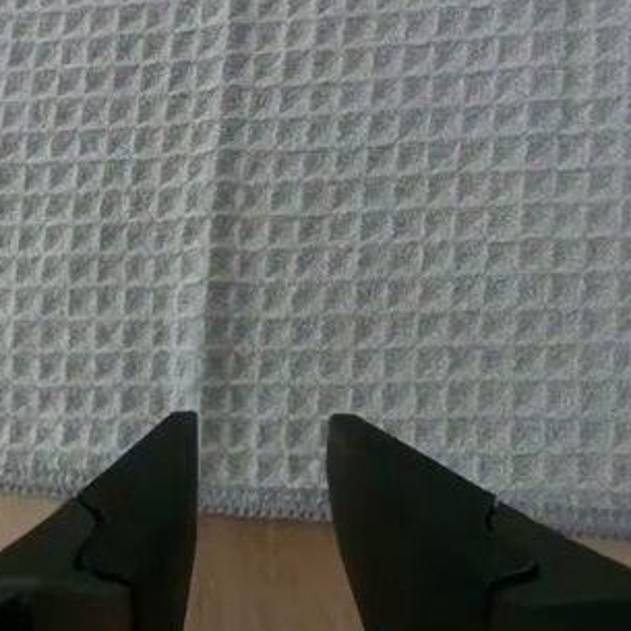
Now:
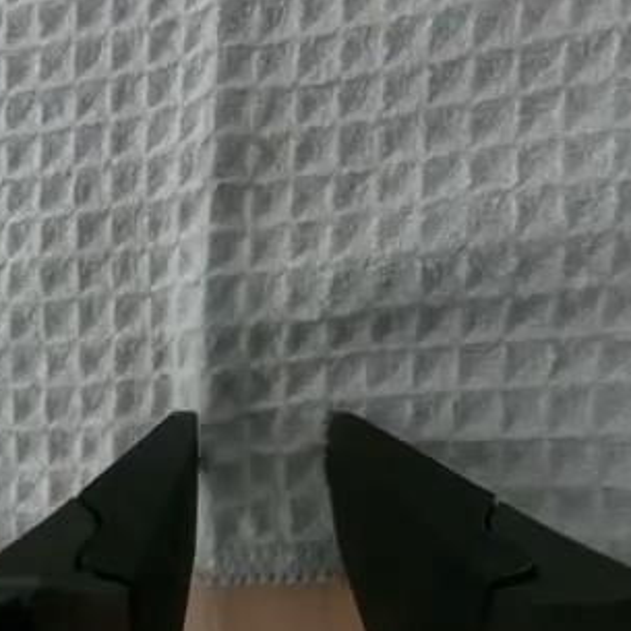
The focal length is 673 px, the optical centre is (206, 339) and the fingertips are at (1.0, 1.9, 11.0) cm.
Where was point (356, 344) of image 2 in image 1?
[311, 343]
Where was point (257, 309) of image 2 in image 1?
[241, 308]
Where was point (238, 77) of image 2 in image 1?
[234, 141]
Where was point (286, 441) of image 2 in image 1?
[260, 412]
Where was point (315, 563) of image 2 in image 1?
[271, 503]
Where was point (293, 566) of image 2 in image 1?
[256, 503]
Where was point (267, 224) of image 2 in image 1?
[251, 247]
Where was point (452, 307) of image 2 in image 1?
[378, 319]
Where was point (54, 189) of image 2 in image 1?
[85, 204]
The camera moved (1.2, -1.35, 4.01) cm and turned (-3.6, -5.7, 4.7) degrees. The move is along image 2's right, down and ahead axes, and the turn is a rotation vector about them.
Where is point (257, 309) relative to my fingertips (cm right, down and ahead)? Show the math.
Same point in image 1: (241, 308)
Lens distortion: small
With the camera's turn undone = (241, 308) rotated by (3.6, 5.7, -4.7) degrees = (305, 259)
Shift in y = 259 − 309 = -50 px
Pixels from centre = 259 − 339 = -80 px
Depth = (focal length × move down − pixels from centre × move ahead) / shift = (673 × (-1.35) − (-80) × 4.01) / (-50) = (-908.55 − (-320.8)) / (-50) = -587.75 / (-50) = 11.8 cm
Right of the camera = (x − centre x) × depth / focal length = (257 − 206) × 11.8 / 673 = 0.9 cm
Down from the camera = (y − centre y) × depth / focal length = (309 − 339) × 11.8 / 673 = -0.5 cm
From the fingertips = (right, down, depth) − fingertips = (0.9, -0.5, 11.8) − (1.0, 1.9, 11.0) = (-0.1, -2.4, 0.8) cm
Between the fingers? no
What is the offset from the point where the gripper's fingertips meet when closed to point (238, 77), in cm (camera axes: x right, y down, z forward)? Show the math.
Same point in image 1: (234, 141)
Lens distortion: small
With the camera's turn undone = (234, 141) rotated by (3.6, 5.7, -4.7) degrees = (284, 88)
Shift in x = 284 − 238 = 46 px
Pixels from centre = 284 − 206 = 78 px
Depth = (focal length × move right − pixels from centre × move ahead) / shift = (673 × 1.2 − 78 × 4.01) / 46 = (807.6 − 312.78) / 46 = 494.82 / 46 = 10.8 cm
Right of the camera = (x − centre x) × depth / focal length = (238 − 206) × 10.8 / 673 = 0.5 cm
Down from the camera = (y − centre y) × depth / focal length = (77 − 339) × 10.8 / 673 = -4.2 cm
From the fingertips = (right, down, depth) − fingertips = (0.5, -4.2, 10.8) − (1.0, 1.9, 11.0) = (-0.5, -6.1, -0.2) cm
Between the fingers? no
